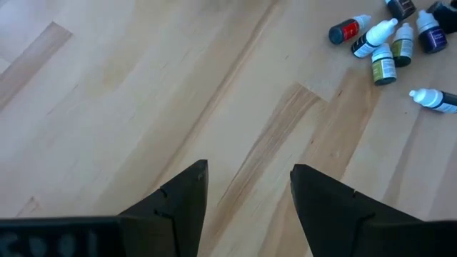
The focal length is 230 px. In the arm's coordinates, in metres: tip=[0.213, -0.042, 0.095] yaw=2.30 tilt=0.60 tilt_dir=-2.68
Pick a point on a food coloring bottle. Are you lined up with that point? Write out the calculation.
Food coloring bottle: pixel (432, 36)
Where the gripper would land if it went straight down: (222, 177)
Offset right in the image ≈ 0.222 m
Offset up in the image ≈ 0.148 m
Image right, in the arm's axes = (cos(yaw), sin(yaw)) = (cos(2.30), sin(2.30)) = (-0.666, 0.746)
Image up, in the arm's axes = (-sin(yaw), cos(yaw)) = (-0.746, -0.666)
Move = offset right × image right + offset up × image up = 0.222 × (-0.666, 0.746) + 0.148 × (-0.746, -0.666) = (-0.258, 0.067) m
Goal = tip + move = (0.213, -0.042) + (-0.258, 0.067) = (-0.045, 0.025) m
Length of the move = √((-0.258)² + 0.067²) = 0.267 m
Lined up (within 0.02 m)? 0.267 ≥ 0.02, so no
